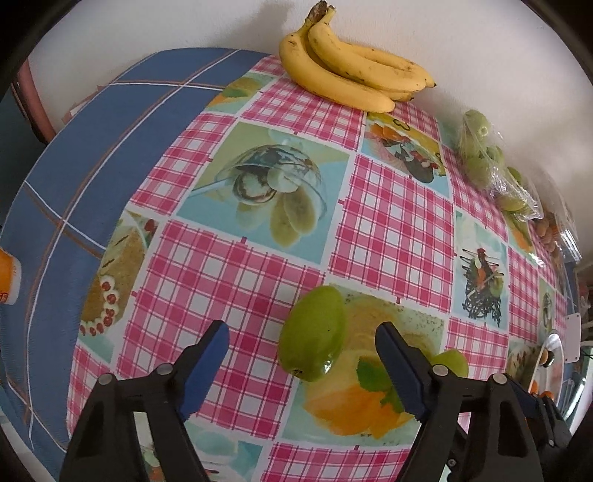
Depth estimate for point (262, 71), please. Give it in centimetres. A rough figure will do. -> Approximately 24 cm.
Depth estimate for point (391, 406), please. Give it in centimetres. A rough figure will do. -> Approximately 14 cm.
Depth estimate for point (108, 215), please. Give it in centimetres. A rough figure will do. -> Approximately 14 cm.
Depth estimate for point (477, 192), please. Give it in centimetres. A rough figure will do. -> Approximately 24 cm.
Depth estimate for point (261, 96), please. Give it in centimetres. A rough figure will do. -> Approximately 21 cm.
Depth estimate for point (157, 240), please. Give it in centimetres. A rough figure will do. -> Approximately 14 cm.
